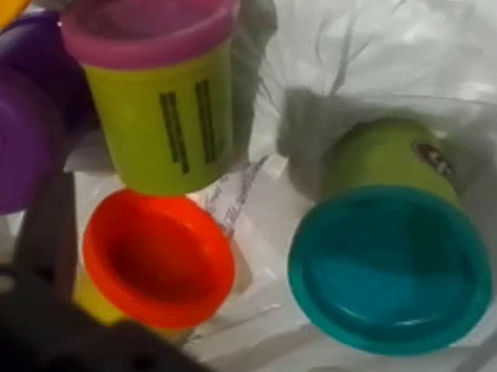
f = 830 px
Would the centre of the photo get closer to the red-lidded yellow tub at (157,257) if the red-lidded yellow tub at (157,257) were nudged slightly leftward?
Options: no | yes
no
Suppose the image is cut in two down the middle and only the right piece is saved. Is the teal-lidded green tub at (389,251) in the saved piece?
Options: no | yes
yes
